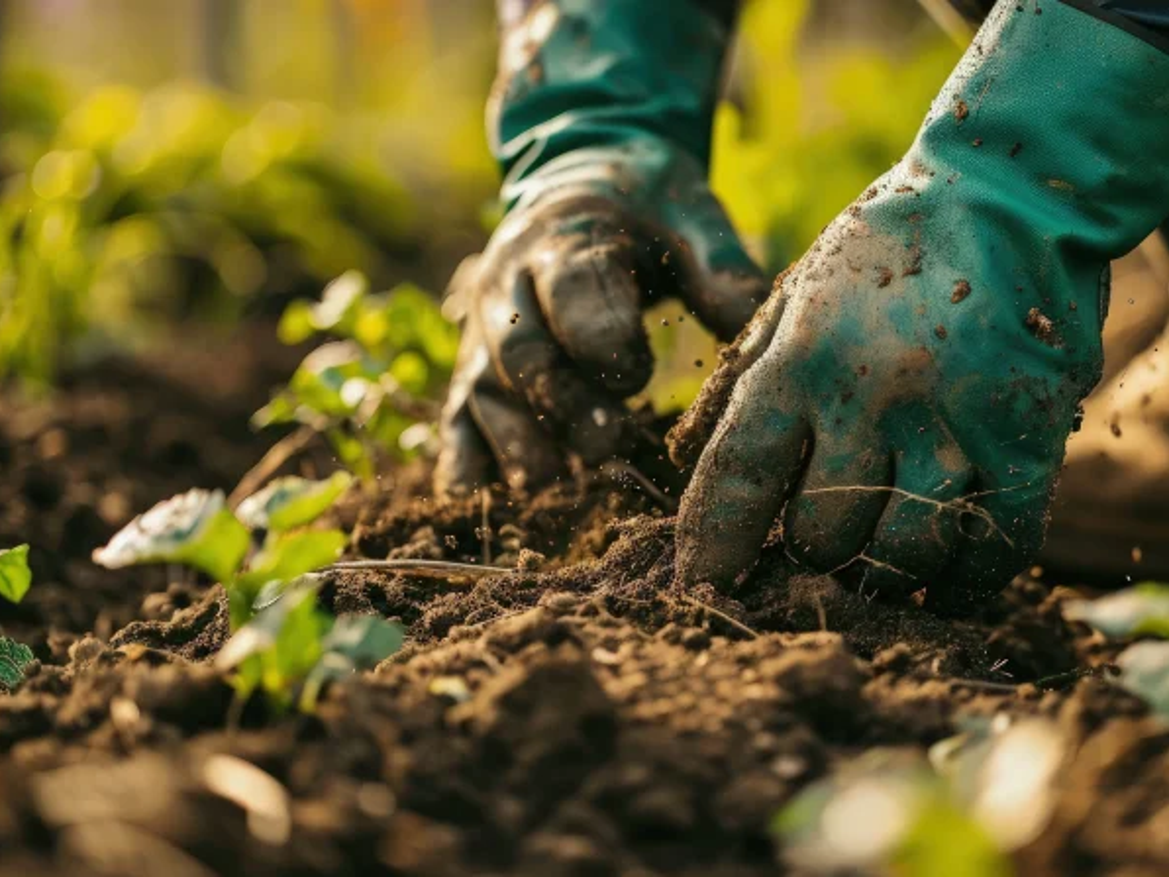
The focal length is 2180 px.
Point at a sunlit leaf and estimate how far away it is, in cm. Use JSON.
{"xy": [183, 536], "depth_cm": 68.9}
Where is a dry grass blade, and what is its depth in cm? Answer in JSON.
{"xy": [420, 567], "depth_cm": 90.2}
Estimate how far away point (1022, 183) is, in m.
0.846
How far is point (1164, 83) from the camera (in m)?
0.838
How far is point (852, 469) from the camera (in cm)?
84.5
